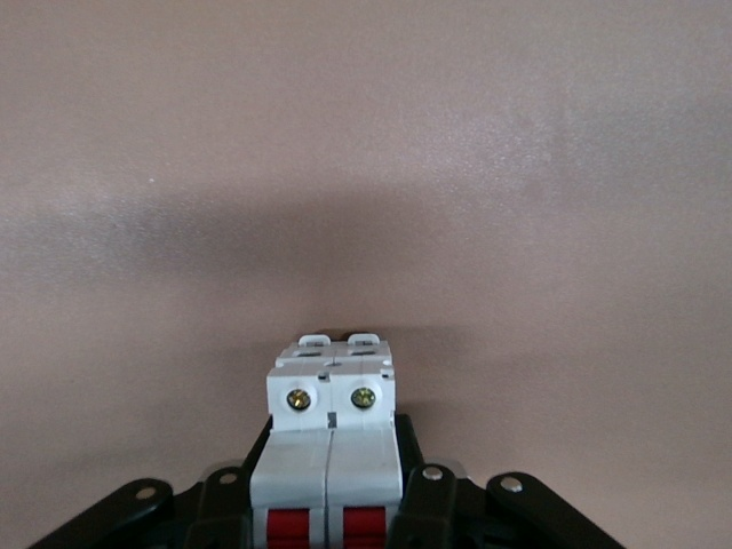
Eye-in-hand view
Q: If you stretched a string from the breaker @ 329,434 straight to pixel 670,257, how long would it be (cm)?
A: roughly 13.1cm
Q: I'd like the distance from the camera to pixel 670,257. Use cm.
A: roughly 15.4cm
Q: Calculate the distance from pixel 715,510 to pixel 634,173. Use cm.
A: roughly 13.6cm
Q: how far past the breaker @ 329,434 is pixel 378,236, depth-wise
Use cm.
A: roughly 3.2cm
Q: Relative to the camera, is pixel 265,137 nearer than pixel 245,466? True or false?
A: false
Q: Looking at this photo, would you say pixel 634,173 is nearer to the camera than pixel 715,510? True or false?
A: true
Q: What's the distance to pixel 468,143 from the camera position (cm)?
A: roughly 14.9cm
